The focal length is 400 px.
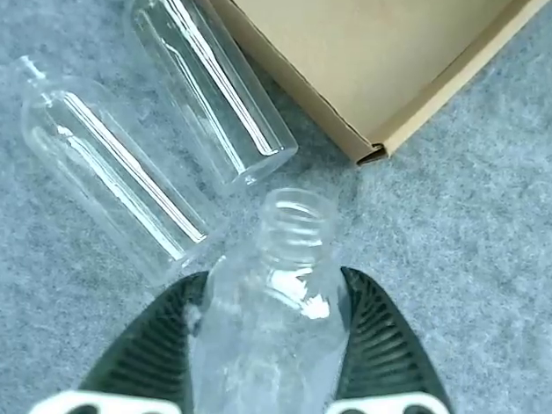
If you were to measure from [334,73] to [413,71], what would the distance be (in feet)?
0.137

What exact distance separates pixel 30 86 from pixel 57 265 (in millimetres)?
88

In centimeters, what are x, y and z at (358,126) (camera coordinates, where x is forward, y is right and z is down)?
(20.3, 4.2, -4.2)

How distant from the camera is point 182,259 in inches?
7.67

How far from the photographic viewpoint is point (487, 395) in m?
0.200

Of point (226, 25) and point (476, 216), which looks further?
point (476, 216)

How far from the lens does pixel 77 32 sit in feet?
0.649

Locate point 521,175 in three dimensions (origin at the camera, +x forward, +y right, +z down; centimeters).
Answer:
(20.8, 13.0, -1.7)

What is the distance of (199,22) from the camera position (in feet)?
0.568

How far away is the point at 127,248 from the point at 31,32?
4.56 inches

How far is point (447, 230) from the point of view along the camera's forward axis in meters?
0.204

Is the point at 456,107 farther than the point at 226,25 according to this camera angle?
Yes

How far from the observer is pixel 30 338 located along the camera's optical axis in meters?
0.189

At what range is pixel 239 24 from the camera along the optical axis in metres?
0.169

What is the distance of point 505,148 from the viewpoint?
0.683 ft

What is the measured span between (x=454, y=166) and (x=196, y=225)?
0.444 feet

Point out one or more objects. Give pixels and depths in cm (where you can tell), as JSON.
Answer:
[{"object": "clear bottle", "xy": [283, 294]}, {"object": "cardboard box", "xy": [381, 102], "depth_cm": 20.5}]
